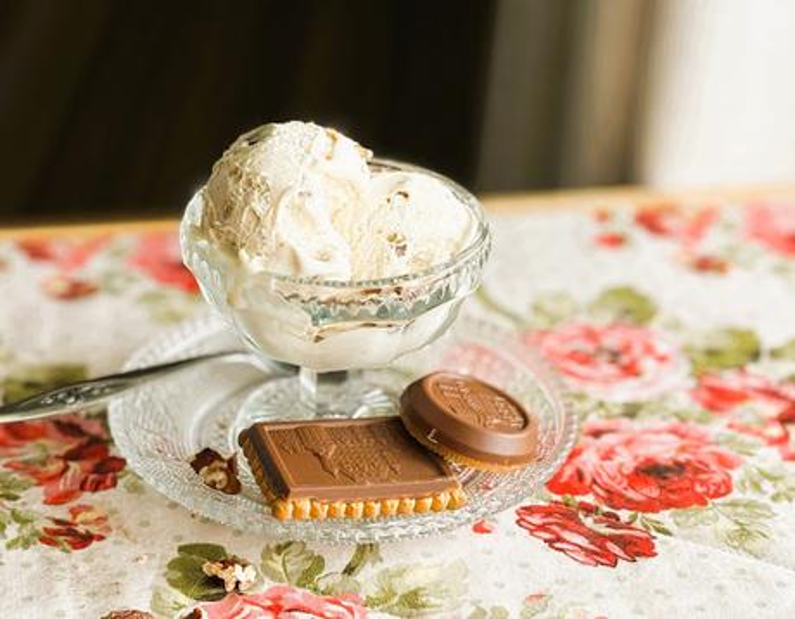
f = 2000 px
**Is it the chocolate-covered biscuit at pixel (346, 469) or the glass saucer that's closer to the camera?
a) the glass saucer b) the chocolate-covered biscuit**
b)

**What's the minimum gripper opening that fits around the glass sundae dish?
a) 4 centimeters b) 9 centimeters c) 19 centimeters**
b)

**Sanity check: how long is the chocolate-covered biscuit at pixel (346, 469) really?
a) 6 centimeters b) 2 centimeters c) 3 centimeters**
a)

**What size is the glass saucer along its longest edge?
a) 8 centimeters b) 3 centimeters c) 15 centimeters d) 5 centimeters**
c)

